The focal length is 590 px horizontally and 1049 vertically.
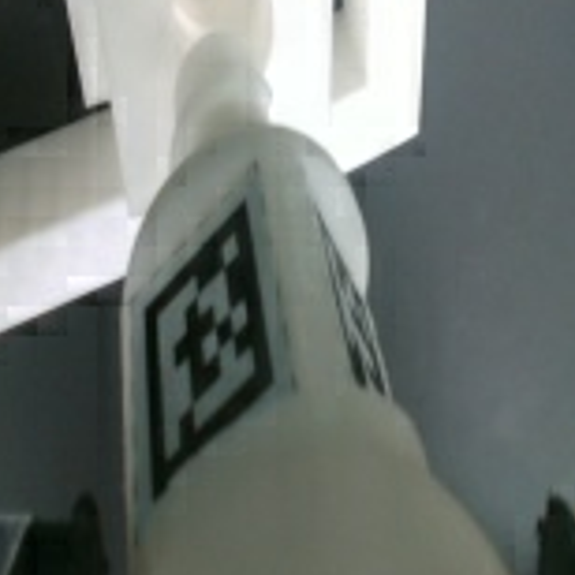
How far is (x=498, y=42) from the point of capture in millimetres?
245

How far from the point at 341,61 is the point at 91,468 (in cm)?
16.9

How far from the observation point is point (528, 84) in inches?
10.20

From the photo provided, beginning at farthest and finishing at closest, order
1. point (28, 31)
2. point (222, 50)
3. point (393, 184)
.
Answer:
point (393, 184)
point (28, 31)
point (222, 50)

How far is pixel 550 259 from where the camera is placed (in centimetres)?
31.3

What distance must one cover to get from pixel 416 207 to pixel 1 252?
0.173 metres

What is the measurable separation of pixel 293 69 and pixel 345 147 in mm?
65

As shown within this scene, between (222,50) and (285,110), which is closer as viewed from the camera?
(222,50)

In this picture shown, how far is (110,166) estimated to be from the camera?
0.642ft

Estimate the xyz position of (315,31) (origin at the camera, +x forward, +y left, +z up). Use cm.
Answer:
(14.6, -0.7, 3.6)

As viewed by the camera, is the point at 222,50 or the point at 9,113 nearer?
the point at 222,50

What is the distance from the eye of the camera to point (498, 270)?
1.004ft

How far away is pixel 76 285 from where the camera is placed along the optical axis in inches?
7.82

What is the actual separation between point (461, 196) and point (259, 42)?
0.532 ft

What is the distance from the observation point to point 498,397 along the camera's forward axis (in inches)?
13.95

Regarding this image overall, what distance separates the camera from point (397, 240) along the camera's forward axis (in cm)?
27.8

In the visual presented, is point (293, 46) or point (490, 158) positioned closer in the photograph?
point (293, 46)

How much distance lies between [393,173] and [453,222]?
40 millimetres

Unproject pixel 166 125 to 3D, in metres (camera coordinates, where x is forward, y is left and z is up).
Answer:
(0.145, 0.030, 0.023)

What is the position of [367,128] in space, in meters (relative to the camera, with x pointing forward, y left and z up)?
(0.210, -0.029, 0.032)

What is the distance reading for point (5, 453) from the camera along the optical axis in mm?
270

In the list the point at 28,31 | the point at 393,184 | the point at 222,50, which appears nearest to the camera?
the point at 222,50

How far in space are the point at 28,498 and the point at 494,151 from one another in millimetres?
239
